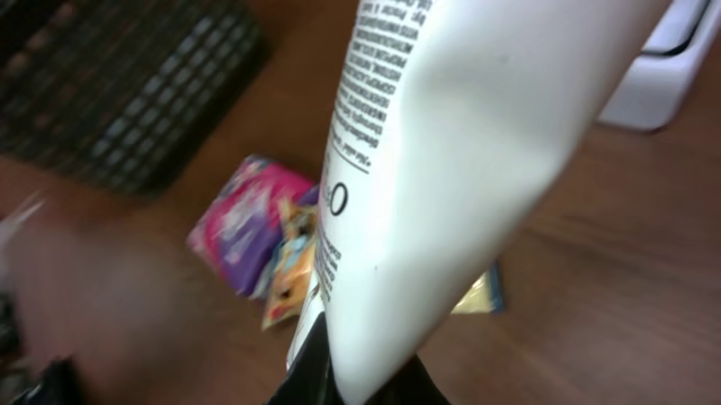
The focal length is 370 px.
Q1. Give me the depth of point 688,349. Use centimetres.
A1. 24.8

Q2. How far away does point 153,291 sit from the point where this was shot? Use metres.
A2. 0.489

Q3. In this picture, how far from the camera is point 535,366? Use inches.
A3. 11.0

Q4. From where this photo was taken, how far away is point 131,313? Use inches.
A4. 19.3

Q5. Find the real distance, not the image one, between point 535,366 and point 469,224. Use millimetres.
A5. 278

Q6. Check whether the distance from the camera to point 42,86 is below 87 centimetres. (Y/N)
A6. Y

